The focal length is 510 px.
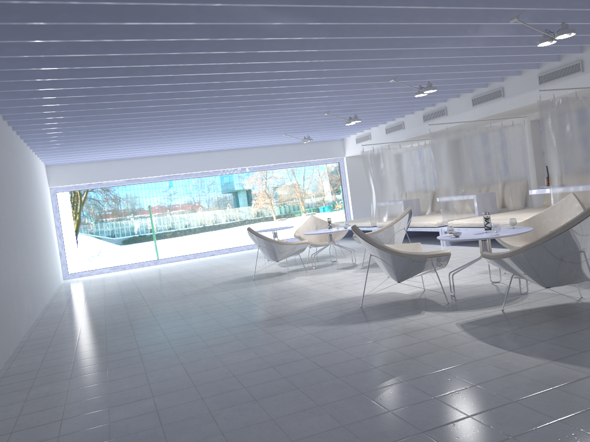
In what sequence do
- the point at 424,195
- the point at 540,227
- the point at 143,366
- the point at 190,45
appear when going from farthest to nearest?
the point at 424,195 → the point at 540,227 → the point at 190,45 → the point at 143,366

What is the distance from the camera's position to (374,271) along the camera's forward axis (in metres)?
6.65

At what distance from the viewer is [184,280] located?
27.1 ft

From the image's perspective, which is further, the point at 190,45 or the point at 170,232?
the point at 170,232

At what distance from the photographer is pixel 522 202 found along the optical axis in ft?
29.1

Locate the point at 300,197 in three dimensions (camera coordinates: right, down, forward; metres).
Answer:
(0.16, -0.69, 14.67)

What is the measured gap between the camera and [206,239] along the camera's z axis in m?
13.7

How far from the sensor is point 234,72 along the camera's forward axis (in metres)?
5.33

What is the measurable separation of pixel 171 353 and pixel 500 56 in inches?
200

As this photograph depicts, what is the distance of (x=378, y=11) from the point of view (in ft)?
14.3

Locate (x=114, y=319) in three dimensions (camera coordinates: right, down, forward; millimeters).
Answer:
(-2007, 1095, 5695)

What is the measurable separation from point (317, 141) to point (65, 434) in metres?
10.9

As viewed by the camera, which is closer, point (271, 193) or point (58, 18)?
point (58, 18)

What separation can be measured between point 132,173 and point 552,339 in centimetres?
989

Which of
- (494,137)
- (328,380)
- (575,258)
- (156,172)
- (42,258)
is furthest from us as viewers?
(156,172)

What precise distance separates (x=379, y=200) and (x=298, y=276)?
3897mm

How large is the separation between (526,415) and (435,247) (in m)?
6.17

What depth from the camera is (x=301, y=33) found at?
4.48 meters

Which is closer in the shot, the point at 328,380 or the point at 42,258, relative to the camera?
the point at 328,380

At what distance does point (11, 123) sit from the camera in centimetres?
646

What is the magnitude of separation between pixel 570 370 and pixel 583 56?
5469 millimetres

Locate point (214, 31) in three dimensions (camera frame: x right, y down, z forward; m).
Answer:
(-0.66, -1.56, 4.20)

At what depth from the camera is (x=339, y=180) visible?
15107 millimetres
